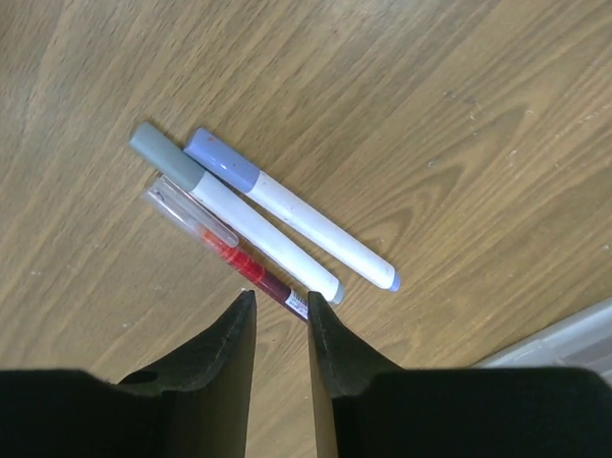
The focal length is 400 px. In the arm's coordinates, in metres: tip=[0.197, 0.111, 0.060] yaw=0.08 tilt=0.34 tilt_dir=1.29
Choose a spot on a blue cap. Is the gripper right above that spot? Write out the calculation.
Blue cap: pixel (222, 160)
Spot straight below the gripper: (272, 243)
Gap right in the image ≈ -0.018 m
Gap up in the image ≈ 0.041 m
Image right, in the arm's axes = (cos(yaw), sin(yaw)) = (cos(0.08), sin(0.08)) = (0.997, 0.080)
Image up, in the arm's axes = (-sin(yaw), cos(yaw)) = (-0.080, 0.997)
Move = gap right · image right + gap up · image up = -0.018 · (0.997, 0.080) + 0.041 · (-0.080, 0.997) = (-0.021, 0.039) m
Target = tip + move = (0.197, 0.111) + (-0.021, 0.039) = (0.176, 0.150) m
Length of the move = √((-0.021)² + 0.039²) = 0.044 m
Lined up (within 0.02 m)? 0.044 ≥ 0.02, so no
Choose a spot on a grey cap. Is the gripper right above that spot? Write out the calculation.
Grey cap: pixel (162, 152)
Spot straight below the gripper: (272, 243)
Gap right in the image ≈ -0.041 m
Gap up in the image ≈ 0.045 m
Image right, in the arm's axes = (cos(yaw), sin(yaw)) = (cos(0.08), sin(0.08)) = (0.997, 0.080)
Image up, in the arm's axes = (-sin(yaw), cos(yaw)) = (-0.080, 0.997)
Move = gap right · image right + gap up · image up = -0.041 · (0.997, 0.080) + 0.045 · (-0.080, 0.997) = (-0.044, 0.042) m
Target = tip + move = (0.197, 0.111) + (-0.044, 0.042) = (0.153, 0.153) m
Length of the move = √((-0.044)² + 0.042²) = 0.061 m
Lined up (within 0.02 m)? 0.061 ≥ 0.02, so no
